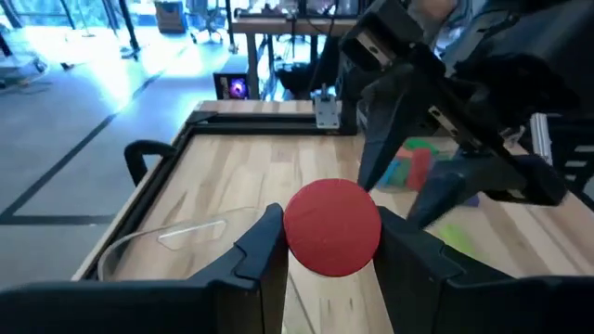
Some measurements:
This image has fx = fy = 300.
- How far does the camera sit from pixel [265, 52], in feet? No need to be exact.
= 10
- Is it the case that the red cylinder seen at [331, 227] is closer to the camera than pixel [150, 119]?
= Yes.
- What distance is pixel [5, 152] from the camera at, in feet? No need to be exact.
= 7
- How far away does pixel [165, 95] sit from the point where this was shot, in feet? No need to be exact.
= 10
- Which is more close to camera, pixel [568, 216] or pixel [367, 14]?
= pixel [367, 14]
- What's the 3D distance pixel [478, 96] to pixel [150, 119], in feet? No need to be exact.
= 10
